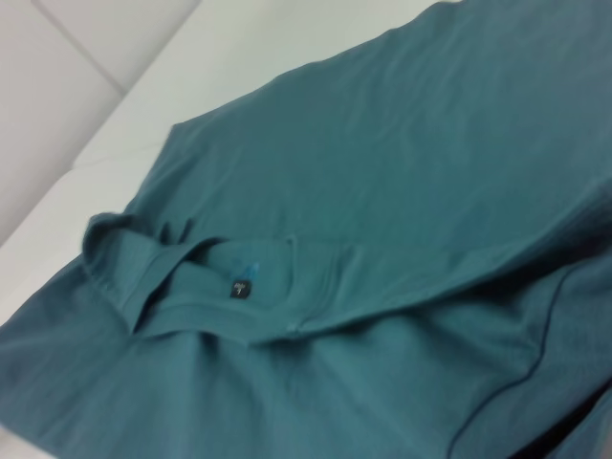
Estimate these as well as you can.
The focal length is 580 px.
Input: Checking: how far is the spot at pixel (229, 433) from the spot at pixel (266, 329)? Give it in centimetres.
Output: 6.4 cm.
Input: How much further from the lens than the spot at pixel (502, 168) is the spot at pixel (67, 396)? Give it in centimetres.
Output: 8.3 cm.
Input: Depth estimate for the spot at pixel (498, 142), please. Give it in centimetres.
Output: 35.3 cm.
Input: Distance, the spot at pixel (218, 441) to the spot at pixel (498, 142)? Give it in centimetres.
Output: 23.6 cm.
